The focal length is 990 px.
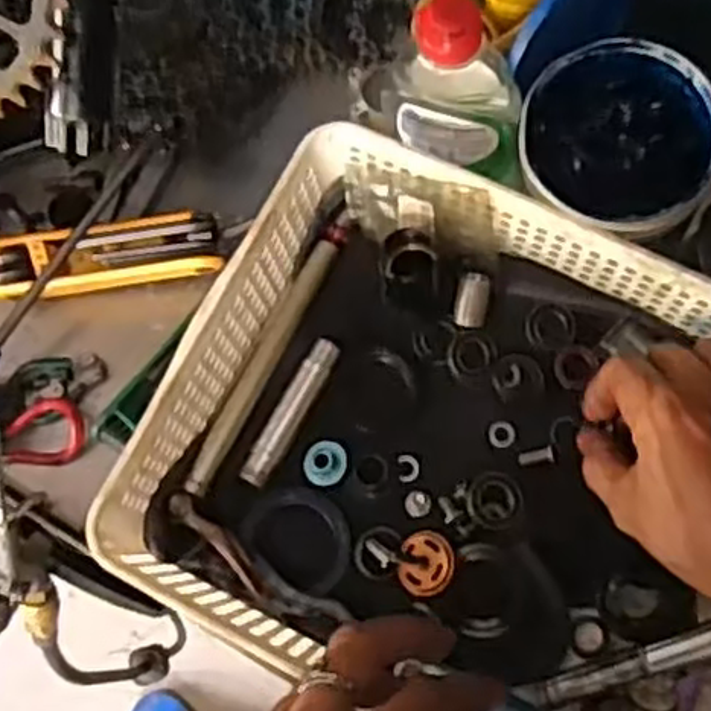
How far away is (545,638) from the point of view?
511 millimetres

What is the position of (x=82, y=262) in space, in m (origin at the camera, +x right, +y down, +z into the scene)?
(-0.153, -0.053, 0.571)

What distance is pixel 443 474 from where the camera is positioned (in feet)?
1.764

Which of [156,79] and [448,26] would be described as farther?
[156,79]

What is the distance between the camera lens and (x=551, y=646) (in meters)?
0.510

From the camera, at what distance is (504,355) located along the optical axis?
54.4 centimetres

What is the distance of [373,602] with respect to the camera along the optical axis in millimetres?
521

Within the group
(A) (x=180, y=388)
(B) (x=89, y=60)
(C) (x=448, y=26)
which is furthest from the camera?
(A) (x=180, y=388)

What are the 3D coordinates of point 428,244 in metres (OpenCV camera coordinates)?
(0.039, -0.059, 0.522)

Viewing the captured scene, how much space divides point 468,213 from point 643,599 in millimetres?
220

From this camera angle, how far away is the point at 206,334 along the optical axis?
493 millimetres

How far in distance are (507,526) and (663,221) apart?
17.7 centimetres

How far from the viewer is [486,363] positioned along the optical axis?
1.784 ft

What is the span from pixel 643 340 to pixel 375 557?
182mm

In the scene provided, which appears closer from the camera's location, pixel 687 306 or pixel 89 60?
pixel 89 60

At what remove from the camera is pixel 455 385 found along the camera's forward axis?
0.544 m

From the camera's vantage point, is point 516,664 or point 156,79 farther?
point 156,79

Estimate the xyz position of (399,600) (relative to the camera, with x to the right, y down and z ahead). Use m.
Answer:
(0.023, 0.125, 0.519)

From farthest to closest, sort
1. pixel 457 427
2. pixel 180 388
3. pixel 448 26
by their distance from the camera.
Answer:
pixel 457 427 > pixel 180 388 > pixel 448 26

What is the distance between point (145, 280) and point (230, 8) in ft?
0.558

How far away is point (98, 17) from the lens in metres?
0.375

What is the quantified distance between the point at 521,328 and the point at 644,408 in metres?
0.121

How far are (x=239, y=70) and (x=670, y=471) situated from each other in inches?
13.43
